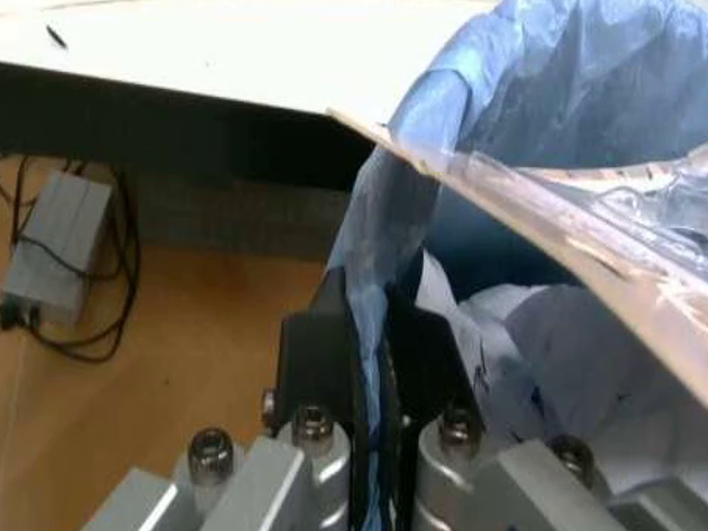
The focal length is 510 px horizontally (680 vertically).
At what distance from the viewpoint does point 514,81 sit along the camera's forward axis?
0.15 metres

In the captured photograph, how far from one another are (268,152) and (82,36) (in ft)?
0.24

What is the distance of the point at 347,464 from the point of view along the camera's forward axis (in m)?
0.09

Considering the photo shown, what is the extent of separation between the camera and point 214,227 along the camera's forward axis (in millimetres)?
1080

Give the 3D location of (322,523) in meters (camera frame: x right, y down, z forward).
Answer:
(-0.005, 0.033, 0.083)

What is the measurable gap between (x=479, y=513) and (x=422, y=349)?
32mm

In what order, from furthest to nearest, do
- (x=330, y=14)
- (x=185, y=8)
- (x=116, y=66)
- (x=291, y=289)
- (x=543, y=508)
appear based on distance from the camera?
1. (x=291, y=289)
2. (x=330, y=14)
3. (x=185, y=8)
4. (x=116, y=66)
5. (x=543, y=508)

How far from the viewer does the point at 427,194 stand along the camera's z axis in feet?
0.45

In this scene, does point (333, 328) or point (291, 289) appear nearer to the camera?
point (333, 328)

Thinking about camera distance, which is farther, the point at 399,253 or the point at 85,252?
the point at 85,252

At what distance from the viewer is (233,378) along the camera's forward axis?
3.226 ft

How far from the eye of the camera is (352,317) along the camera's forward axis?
11.7 cm

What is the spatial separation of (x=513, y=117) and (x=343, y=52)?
8.2 centimetres

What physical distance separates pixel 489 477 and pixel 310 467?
0.03 m

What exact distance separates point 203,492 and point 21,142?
15.9cm

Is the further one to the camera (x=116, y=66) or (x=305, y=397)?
(x=116, y=66)

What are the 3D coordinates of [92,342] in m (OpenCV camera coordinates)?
(-0.501, 0.111, 0.921)

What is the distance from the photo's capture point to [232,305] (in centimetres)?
106.5

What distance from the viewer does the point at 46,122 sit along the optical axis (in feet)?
0.59

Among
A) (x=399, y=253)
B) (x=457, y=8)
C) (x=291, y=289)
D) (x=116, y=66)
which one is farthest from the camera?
(x=291, y=289)

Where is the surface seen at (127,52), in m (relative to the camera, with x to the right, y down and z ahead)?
(-0.080, -0.056, 0.175)

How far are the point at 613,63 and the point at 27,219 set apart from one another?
1075mm

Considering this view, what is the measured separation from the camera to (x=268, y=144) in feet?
0.67
